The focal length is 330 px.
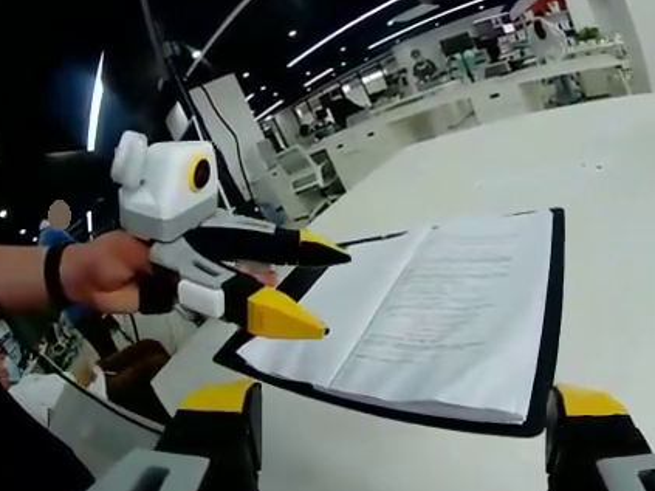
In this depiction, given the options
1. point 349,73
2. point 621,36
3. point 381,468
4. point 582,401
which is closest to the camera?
point 582,401

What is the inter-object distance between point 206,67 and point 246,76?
989 mm

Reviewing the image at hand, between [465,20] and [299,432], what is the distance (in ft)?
21.276

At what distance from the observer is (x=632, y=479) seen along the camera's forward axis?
0.026m

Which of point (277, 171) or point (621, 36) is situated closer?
point (621, 36)

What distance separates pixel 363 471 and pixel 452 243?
0.305 meters

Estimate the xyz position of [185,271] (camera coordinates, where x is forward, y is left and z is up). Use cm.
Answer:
(20.1, 9.5, -1.7)

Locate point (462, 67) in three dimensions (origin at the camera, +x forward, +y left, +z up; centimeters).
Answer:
(480.3, -221.5, 318.7)

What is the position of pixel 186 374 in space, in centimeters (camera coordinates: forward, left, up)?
(51.2, 26.0, -22.0)

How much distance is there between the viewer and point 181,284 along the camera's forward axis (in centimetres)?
19.8

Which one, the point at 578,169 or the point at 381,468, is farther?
the point at 578,169

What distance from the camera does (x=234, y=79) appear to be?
470.4cm

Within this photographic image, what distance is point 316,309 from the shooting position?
466 mm

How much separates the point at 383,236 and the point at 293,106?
561.3 cm

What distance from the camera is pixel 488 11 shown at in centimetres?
442.7

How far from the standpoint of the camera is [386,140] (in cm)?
267.5

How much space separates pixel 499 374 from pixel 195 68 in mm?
5267

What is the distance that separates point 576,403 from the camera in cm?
5.8

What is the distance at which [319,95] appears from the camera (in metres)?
5.514

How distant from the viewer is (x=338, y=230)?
0.734 meters

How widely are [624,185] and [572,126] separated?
39.8 cm

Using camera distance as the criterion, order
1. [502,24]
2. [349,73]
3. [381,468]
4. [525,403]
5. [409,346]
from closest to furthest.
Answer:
[525,403] → [381,468] → [409,346] → [502,24] → [349,73]

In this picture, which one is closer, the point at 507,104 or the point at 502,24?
the point at 507,104
